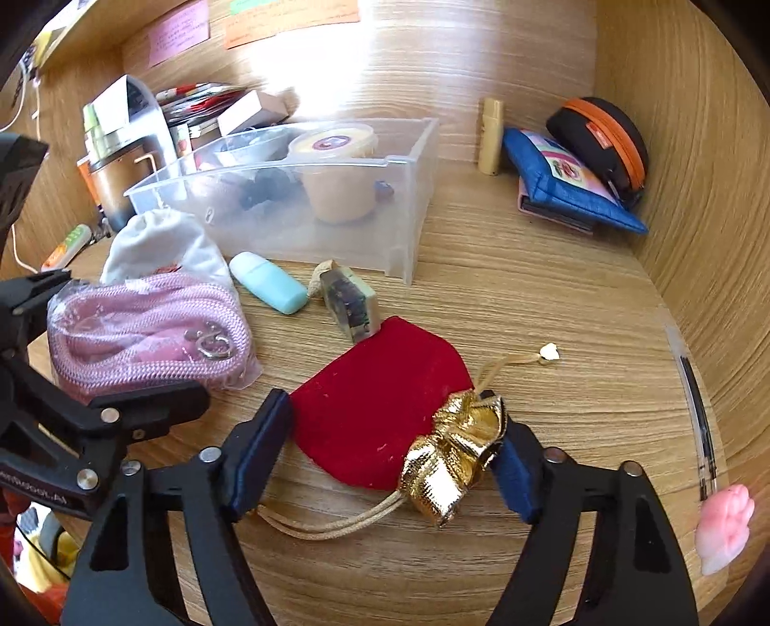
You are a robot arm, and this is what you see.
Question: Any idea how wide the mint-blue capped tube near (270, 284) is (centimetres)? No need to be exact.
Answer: approx. 2 centimetres

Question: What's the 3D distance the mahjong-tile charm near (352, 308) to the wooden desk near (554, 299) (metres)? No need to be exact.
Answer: approx. 0.13 metres

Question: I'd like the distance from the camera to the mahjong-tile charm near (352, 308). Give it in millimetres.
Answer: approx. 139 millimetres

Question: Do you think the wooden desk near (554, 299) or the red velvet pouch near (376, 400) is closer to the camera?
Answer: the red velvet pouch

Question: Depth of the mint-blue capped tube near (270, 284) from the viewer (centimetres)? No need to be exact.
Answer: approx. 17 centimetres

